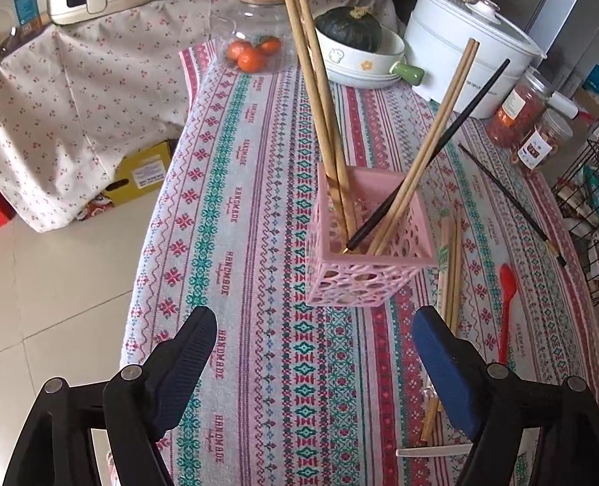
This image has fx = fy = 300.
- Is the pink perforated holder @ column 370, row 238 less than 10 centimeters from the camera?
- No.
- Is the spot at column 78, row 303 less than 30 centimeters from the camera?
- No.
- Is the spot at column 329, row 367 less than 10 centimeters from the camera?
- No.
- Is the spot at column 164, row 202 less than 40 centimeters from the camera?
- Yes.
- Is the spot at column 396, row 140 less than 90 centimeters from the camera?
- Yes.
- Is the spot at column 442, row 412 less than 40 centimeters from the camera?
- Yes.
